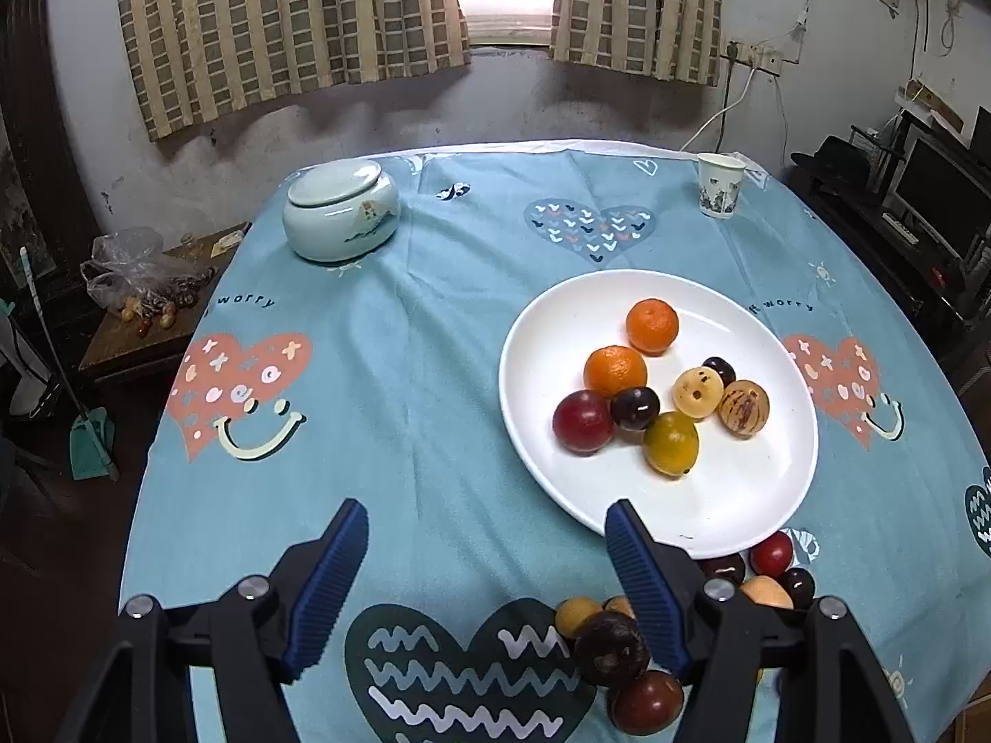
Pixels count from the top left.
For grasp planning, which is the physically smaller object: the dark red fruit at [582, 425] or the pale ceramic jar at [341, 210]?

dark red fruit

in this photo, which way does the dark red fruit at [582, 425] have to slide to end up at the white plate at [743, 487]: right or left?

right

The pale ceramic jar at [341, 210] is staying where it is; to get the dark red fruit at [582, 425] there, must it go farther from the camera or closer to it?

farther

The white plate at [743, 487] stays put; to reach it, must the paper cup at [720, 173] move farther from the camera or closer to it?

closer

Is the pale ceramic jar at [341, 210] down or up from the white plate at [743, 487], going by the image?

up

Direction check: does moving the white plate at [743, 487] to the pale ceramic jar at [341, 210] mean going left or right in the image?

left

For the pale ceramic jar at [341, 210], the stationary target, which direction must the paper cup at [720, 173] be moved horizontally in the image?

left

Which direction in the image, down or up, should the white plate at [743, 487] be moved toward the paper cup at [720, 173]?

up

